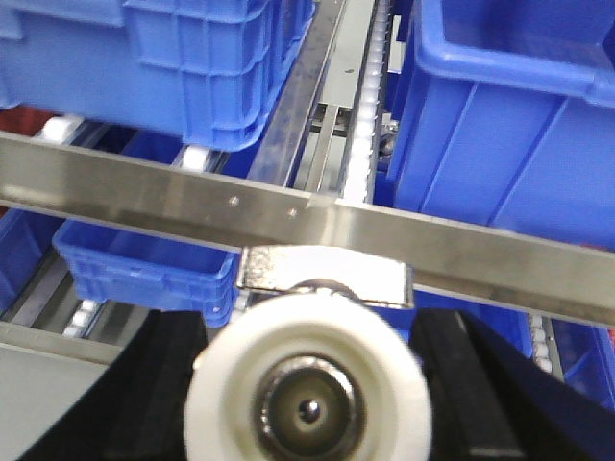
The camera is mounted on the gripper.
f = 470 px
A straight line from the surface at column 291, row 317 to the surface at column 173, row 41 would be 373mm long.
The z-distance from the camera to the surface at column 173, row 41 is 408mm.
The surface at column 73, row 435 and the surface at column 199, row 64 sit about 393mm from each other.
